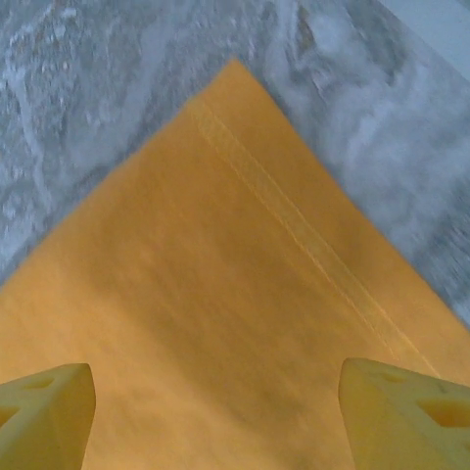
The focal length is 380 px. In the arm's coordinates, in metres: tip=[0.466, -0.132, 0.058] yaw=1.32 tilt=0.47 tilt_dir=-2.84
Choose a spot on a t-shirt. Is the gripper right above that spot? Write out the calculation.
T-shirt: at (221, 246)
Spot straight below the gripper: (243, 338)
Gap right in the picture ≈ -0.007 m
Gap up in the picture ≈ 0.031 m
Picture right, in the arm's axes = (cos(yaw), sin(yaw)) = (cos(1.32), sin(1.32)) = (0.248, 0.969)
Picture up, in the arm's axes = (-sin(yaw), cos(yaw)) = (-0.969, 0.248)
Move = gap right × picture right + gap up × picture up = -0.007 × (0.248, 0.969) + 0.031 × (-0.969, 0.248) = (-0.032, 0.001) m
Goal = tip + move = (0.466, -0.132) + (-0.032, 0.001) = (0.434, -0.131) m
Length of the move = √((-0.032)² + 0.001²) = 0.032 m
Lined up (within 0.02 m)? 0.032 ≥ 0.02, so no
